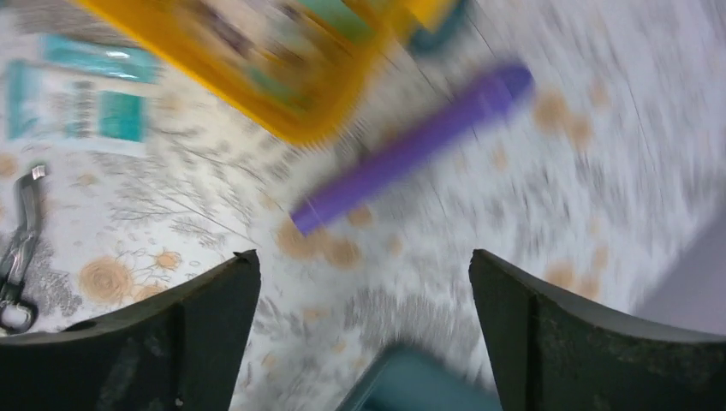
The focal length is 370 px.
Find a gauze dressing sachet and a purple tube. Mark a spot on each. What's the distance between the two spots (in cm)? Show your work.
Gauze dressing sachet: at (81, 93), depth ≈ 28.2 cm
Purple tube: at (500, 87), depth ≈ 29.3 cm
Offset across the image ≈ 32.6 cm
Depth offset = 29.3 - 28.2 = 1.1 cm
Straight-line distance = √(offset across the image² + depth offset²) = √(32.6² + 1.1²) = 32.6 cm
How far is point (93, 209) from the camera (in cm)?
30.4
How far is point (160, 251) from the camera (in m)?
0.320
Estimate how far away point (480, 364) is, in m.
0.404
